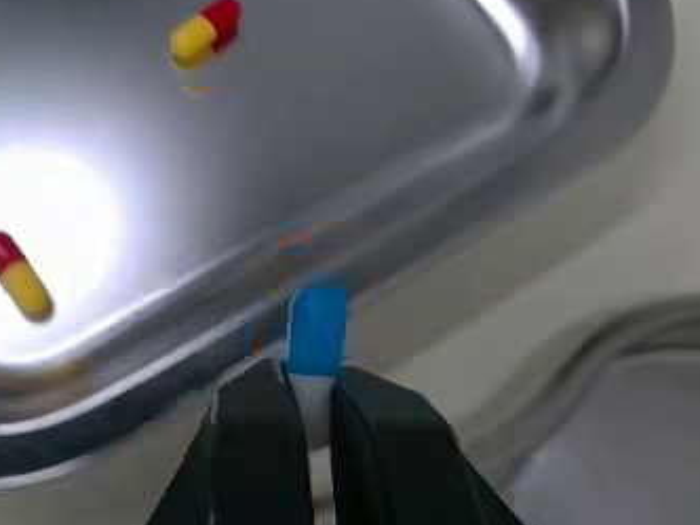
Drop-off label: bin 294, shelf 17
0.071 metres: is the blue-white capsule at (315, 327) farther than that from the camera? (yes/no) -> yes
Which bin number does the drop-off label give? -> The label gives bin 294.
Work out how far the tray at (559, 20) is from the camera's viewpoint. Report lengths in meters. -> about 0.208 metres
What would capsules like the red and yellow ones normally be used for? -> Capsules like these normally hold a dose of medicine or a supplement to be swallowed.
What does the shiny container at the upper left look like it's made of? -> Shiny silver metal
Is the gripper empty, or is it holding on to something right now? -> It is holding something between its two dark fingers.
